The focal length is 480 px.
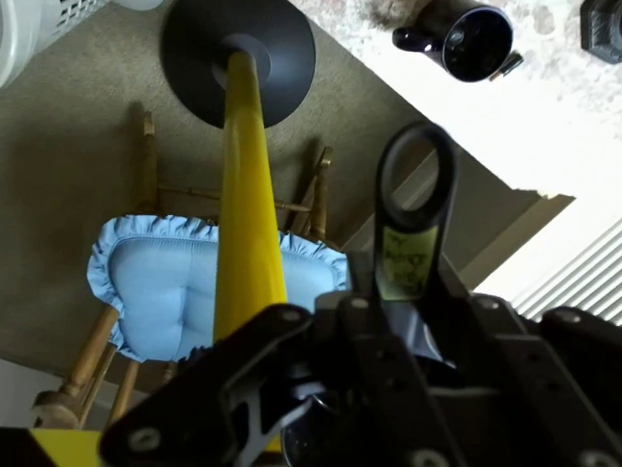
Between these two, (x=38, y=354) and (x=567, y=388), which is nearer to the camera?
(x=567, y=388)

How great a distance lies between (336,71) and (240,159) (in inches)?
25.92

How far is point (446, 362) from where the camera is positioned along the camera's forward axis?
5.52 inches

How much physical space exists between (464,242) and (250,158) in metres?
0.658

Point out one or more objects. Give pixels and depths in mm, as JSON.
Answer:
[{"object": "label", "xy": [407, 260], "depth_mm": 146}, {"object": "ruffled cloth cushion", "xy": [165, 279], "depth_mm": 885}]

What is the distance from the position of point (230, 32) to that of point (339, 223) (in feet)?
2.052

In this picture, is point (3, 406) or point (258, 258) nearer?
point (258, 258)

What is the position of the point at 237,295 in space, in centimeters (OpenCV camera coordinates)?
(-5.9, 5.0, 38.1)

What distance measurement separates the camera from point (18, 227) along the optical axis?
1270 mm

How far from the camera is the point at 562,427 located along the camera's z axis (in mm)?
76

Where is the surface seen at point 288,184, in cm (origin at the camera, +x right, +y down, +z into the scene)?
(-6.3, -13.7, 132.6)

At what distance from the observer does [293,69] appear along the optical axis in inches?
43.89

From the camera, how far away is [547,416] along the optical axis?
0.257 ft

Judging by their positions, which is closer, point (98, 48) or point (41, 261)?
point (98, 48)

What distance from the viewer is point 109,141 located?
1.179 meters

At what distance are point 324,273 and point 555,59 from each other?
513 mm

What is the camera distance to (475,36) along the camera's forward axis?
1.778 ft

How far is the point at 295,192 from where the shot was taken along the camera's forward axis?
134.5 cm
